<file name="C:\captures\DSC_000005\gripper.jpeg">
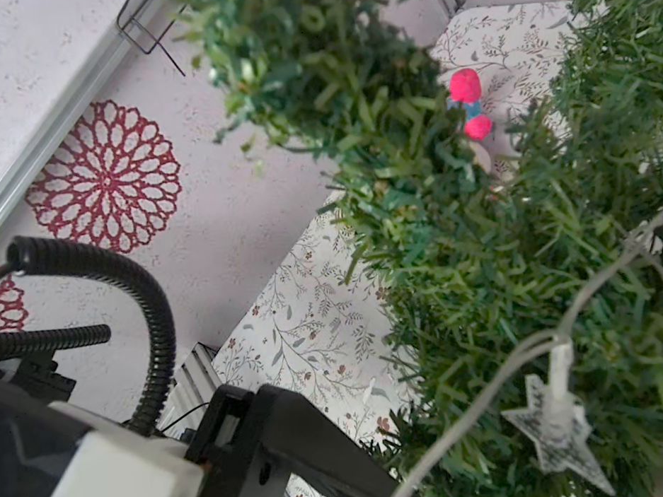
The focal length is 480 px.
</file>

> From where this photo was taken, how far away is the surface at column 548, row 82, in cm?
It's roughly 61.9 cm from the lens.
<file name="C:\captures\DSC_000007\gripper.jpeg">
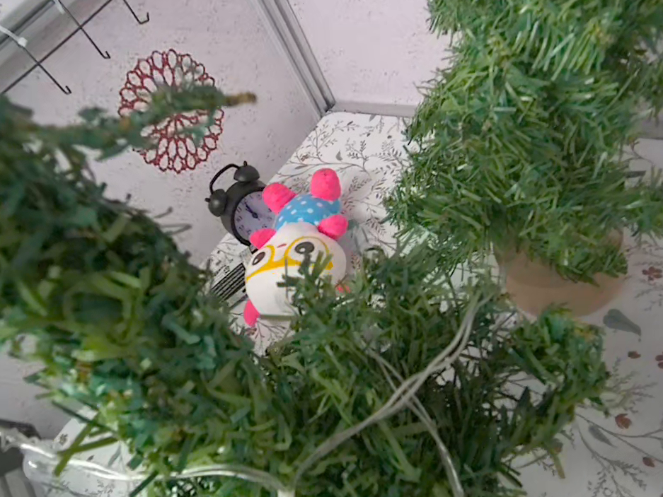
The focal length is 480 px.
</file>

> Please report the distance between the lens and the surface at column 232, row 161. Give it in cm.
It's 85.0 cm away.
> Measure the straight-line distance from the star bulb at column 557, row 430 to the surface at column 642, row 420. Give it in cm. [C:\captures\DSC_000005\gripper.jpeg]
Approximately 3.5 cm.
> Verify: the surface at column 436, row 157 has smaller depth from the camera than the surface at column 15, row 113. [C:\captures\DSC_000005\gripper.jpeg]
Yep.
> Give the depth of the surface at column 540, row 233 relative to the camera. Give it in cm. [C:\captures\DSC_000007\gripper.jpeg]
It's roughly 30.5 cm from the lens.
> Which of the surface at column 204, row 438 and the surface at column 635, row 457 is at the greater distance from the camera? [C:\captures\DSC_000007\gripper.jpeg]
That's the surface at column 635, row 457.
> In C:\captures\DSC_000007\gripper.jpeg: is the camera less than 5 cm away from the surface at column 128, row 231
Nope.
